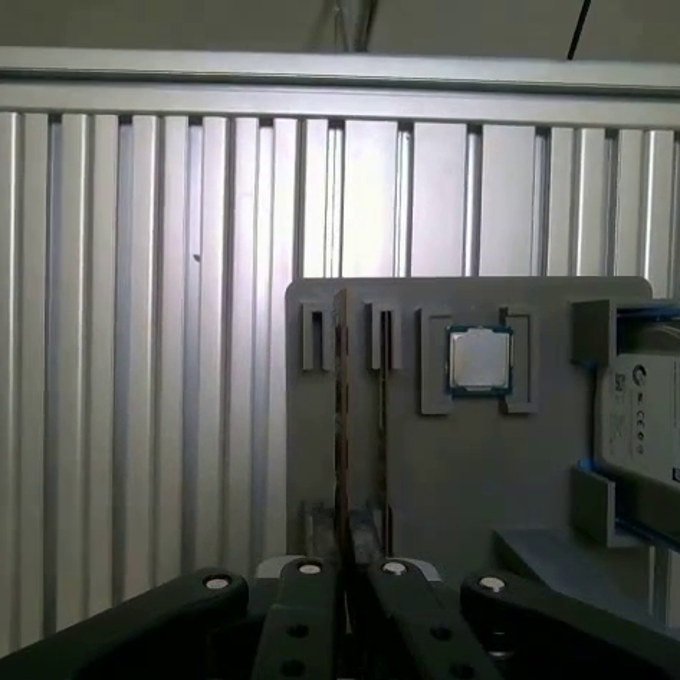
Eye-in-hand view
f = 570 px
Can the hand, opened 0.02 m, get around the small square silver processor at (478, 351)? Write 1 for yes and 0 for no.
0

